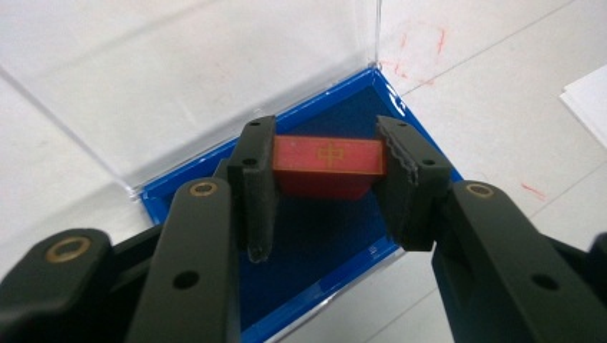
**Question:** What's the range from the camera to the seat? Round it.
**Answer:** I can't spot any seat.

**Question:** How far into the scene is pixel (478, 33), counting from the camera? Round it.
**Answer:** 0.20 m.

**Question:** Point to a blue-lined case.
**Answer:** (337, 236)

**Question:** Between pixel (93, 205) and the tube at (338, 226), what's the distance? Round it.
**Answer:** This photo doesn't show any tube.

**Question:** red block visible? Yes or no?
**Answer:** Yes.

